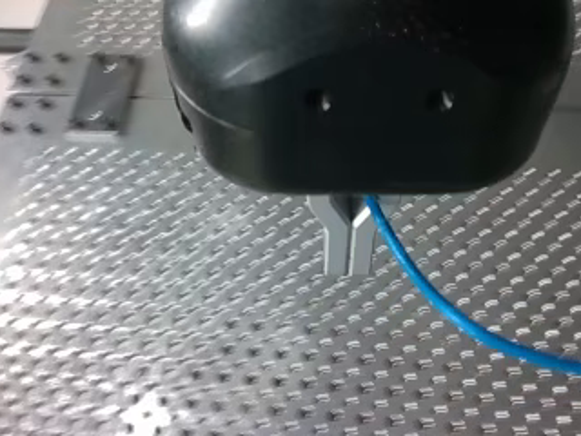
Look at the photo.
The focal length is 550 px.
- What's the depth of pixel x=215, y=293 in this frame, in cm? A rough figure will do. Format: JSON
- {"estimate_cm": 43}
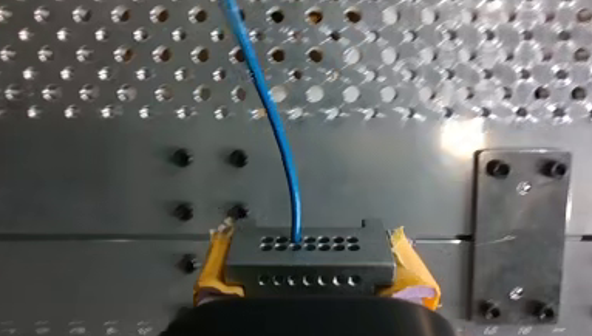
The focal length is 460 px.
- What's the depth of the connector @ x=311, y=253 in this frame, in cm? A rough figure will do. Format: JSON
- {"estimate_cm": 11}
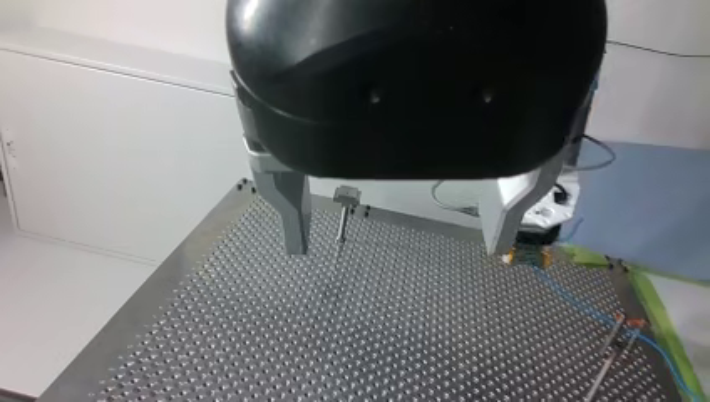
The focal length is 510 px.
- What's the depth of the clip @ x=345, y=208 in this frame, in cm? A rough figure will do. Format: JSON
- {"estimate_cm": 91}
